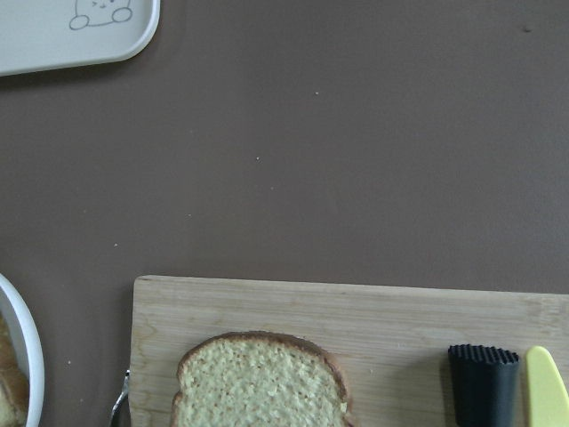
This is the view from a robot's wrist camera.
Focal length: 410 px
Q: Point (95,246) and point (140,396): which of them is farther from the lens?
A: point (95,246)
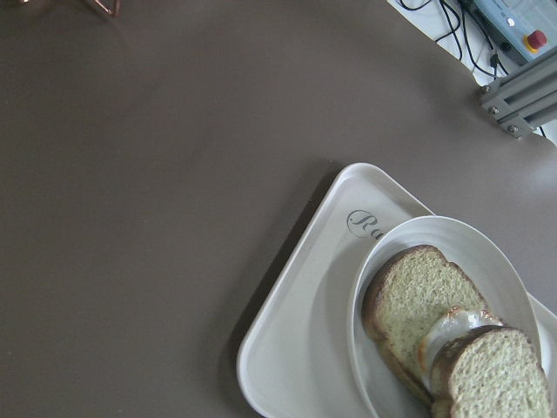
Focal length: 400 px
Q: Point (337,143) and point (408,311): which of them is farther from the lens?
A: point (337,143)
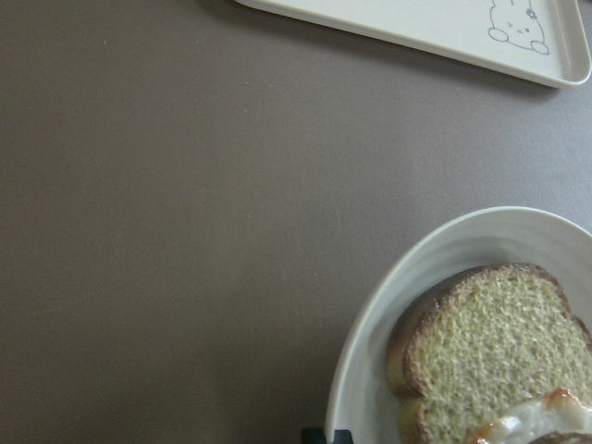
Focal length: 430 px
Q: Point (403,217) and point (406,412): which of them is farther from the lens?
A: point (403,217)
